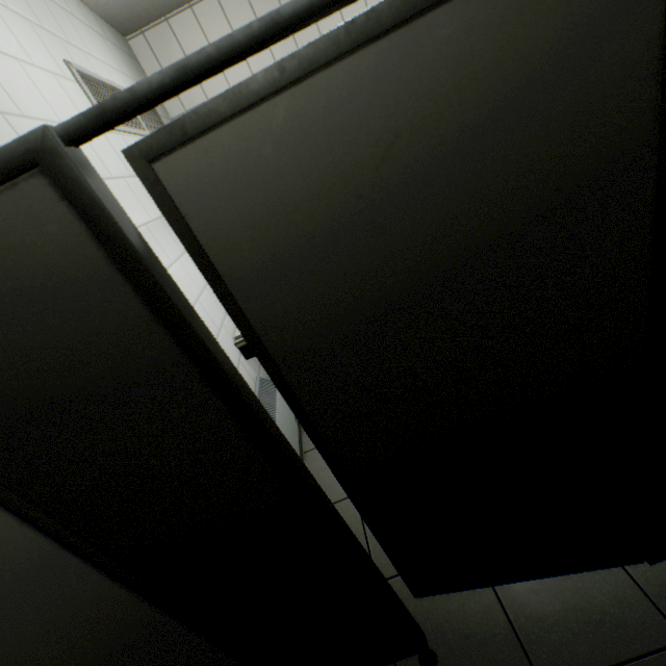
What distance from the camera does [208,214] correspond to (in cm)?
61

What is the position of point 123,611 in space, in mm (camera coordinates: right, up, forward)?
(-475, -631, 755)

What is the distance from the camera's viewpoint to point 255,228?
0.62 meters

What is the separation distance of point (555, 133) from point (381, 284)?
368 millimetres

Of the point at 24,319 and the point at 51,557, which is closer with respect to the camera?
the point at 24,319

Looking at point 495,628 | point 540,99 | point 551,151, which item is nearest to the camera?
point 540,99

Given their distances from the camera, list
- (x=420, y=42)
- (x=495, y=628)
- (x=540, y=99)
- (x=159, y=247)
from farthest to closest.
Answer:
(x=159, y=247) > (x=495, y=628) > (x=540, y=99) > (x=420, y=42)

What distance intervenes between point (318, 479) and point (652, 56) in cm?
235

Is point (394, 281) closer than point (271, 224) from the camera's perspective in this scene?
No

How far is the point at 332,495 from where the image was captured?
2137 millimetres

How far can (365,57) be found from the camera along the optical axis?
0.49 meters

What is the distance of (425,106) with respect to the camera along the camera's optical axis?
520mm

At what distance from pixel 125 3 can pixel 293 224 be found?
3.46 meters

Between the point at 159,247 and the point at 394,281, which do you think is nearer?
the point at 394,281

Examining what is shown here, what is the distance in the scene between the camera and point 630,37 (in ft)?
1.55

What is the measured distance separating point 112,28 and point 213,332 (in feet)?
9.43

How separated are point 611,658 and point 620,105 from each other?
1.70 meters

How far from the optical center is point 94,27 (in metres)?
2.39

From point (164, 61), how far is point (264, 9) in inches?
41.6

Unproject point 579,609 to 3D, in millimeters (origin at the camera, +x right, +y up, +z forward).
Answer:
(953, -1070, 1289)

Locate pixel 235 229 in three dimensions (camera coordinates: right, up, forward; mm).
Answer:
(-182, 194, 625)

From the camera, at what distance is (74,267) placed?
486 millimetres

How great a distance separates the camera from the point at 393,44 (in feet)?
1.58
